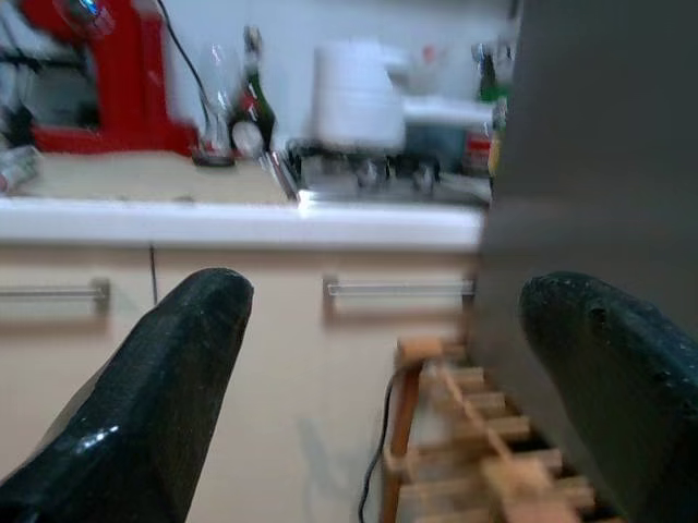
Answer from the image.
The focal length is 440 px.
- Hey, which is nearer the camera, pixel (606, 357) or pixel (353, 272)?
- pixel (606, 357)
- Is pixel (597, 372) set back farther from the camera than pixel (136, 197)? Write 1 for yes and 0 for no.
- 0
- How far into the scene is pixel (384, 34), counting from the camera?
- approx. 928 mm
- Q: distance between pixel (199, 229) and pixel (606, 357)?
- approx. 428 mm
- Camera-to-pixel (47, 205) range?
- approx. 421 mm
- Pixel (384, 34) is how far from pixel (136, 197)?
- approx. 695 mm
